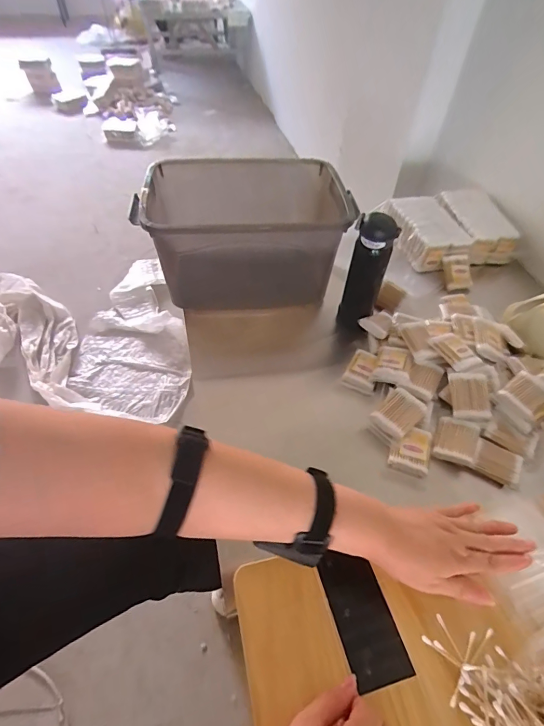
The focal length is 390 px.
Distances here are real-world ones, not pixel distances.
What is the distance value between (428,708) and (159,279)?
1384 mm

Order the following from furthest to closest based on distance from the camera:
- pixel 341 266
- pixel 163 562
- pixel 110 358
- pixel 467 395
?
pixel 110 358
pixel 341 266
pixel 467 395
pixel 163 562

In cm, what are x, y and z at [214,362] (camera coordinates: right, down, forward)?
(-12.8, -0.1, 86.0)

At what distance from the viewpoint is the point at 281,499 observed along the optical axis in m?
0.338

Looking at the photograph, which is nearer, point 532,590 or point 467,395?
point 532,590

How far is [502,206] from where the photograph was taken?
3.435 ft

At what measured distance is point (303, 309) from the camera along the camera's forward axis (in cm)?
81.5

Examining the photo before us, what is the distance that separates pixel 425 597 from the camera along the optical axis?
1.397 feet

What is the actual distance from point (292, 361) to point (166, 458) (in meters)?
0.625

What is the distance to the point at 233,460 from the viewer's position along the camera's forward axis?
1.067 ft

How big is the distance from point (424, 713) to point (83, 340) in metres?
1.252

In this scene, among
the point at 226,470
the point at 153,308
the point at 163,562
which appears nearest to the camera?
the point at 226,470

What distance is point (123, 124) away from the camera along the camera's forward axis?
2.394 metres

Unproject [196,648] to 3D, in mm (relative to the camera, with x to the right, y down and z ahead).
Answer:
(-150, 573, 782)

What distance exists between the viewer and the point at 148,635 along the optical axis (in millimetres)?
790

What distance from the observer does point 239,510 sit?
1.091 ft

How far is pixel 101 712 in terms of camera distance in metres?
0.720

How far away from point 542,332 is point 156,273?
1.250 metres

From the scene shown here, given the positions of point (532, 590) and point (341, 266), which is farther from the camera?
point (341, 266)

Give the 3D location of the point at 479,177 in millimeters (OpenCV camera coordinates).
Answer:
(586, -523, 1102)

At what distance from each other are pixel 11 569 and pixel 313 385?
0.612m

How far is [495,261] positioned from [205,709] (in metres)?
1.096

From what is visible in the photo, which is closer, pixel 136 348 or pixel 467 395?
pixel 467 395
